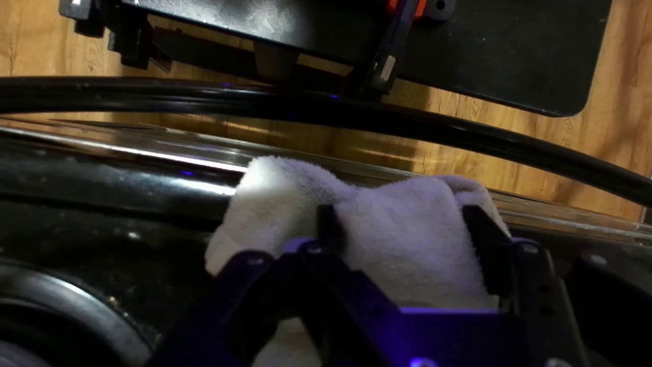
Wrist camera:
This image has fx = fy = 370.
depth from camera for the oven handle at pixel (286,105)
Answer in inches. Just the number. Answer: 10.2
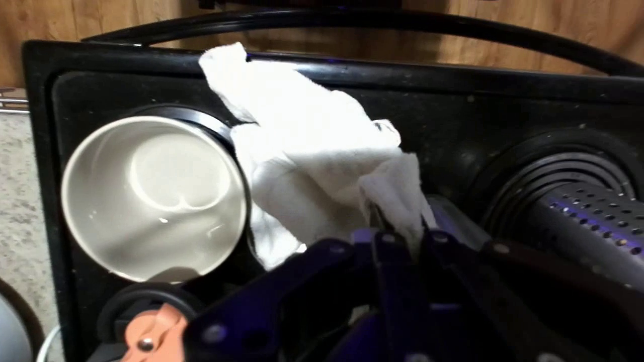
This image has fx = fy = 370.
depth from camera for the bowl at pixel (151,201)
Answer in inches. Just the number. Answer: 15.7
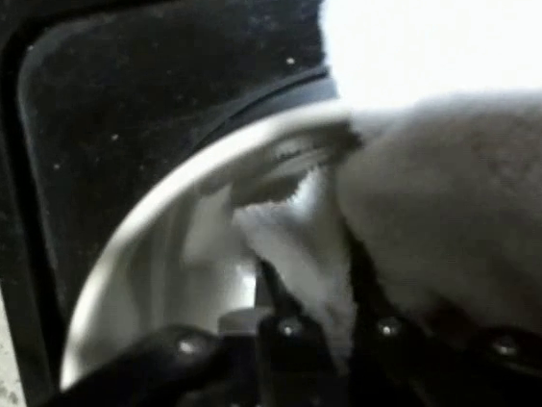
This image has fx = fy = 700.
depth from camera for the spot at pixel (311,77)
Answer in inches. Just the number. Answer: 8.6
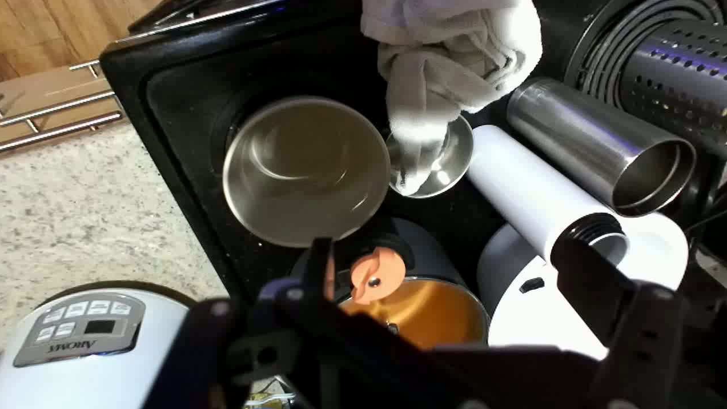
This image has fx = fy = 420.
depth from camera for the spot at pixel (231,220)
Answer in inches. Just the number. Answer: 19.4
